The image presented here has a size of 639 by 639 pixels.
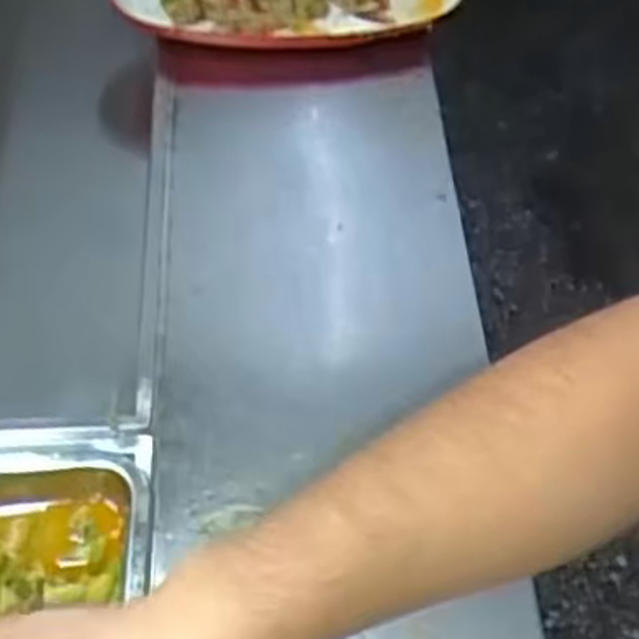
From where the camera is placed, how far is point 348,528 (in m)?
0.40

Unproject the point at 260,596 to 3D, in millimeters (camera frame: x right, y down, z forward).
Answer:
(-22, 102, 386)

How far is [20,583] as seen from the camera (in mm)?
672

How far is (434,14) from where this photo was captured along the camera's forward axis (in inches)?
37.69

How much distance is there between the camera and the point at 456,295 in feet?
2.82

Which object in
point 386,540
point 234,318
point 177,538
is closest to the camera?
point 386,540

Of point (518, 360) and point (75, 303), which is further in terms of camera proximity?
point (75, 303)

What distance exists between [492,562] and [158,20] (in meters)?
0.67

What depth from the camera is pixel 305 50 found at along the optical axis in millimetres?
938

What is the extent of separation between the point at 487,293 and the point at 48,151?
0.92 meters

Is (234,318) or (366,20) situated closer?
(234,318)

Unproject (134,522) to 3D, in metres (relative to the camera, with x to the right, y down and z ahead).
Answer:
(-0.118, 0.130, 0.670)

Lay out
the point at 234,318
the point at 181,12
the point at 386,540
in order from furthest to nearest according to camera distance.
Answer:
1. the point at 181,12
2. the point at 234,318
3. the point at 386,540

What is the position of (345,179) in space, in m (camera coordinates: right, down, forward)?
(0.022, -0.118, 0.861)

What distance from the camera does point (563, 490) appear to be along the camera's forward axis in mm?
411

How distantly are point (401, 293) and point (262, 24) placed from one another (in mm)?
291

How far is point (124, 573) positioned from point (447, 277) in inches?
14.11

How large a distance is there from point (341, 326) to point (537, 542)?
0.43m

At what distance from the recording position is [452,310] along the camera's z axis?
85.7cm

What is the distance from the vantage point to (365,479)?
0.40 meters

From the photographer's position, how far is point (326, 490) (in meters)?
0.40

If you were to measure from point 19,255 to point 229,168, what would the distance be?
0.834 feet

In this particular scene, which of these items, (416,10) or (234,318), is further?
(416,10)
